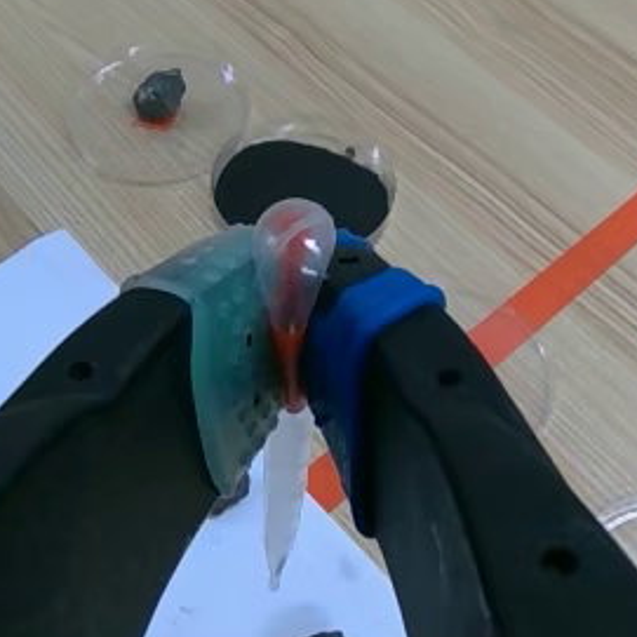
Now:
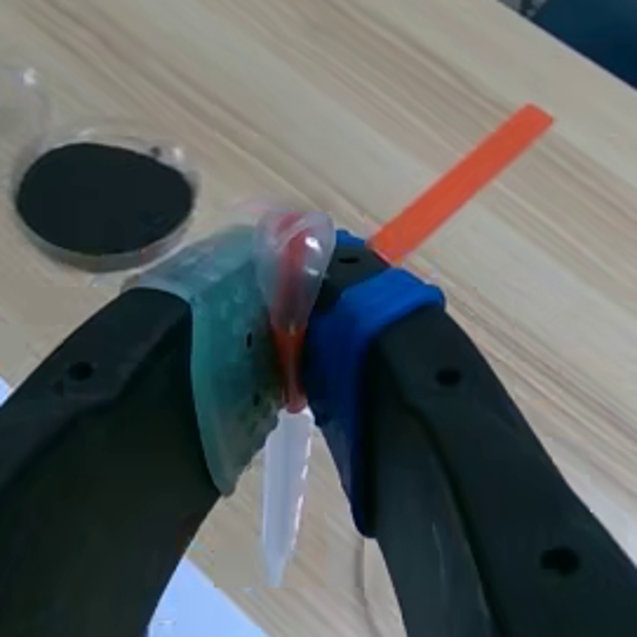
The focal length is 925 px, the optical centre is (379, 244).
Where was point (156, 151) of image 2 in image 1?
[351, 151]
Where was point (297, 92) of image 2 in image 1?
[491, 94]
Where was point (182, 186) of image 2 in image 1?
[378, 188]
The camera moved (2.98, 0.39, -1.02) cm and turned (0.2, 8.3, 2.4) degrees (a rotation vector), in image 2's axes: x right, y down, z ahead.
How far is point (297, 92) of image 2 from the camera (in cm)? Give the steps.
Match in image 1: (491, 94)
Lens distortion: small
With the camera's turn undone = (491, 94) rotated by (-0.2, -8.3, -2.4) degrees = (350, 97)
Shift in x = 350 - 297 = 53 px
Pixels from centre = 350 - 379 = -29 px
Depth = (focal length × move right - pixels from centre × move ahead) / shift = (925 × 2.98 - (-29) × (-1.02)) / 53 = (2756.5 - 29.58) / 53 = 2726.92 / 53 = 51.5 cm
